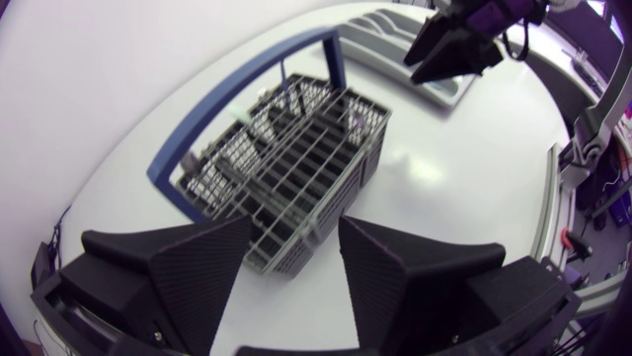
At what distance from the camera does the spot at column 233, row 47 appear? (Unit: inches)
Roughly 24.7 inches.
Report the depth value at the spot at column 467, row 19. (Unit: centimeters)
Roughly 15.2 centimeters.
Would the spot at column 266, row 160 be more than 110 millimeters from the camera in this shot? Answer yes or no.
Yes.
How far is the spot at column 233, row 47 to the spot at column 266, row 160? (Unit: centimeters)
Roughly 58.4 centimeters.
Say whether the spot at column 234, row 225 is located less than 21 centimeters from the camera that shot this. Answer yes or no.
Yes.
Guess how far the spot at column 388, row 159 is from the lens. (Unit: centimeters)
Roughly 33.5 centimeters.
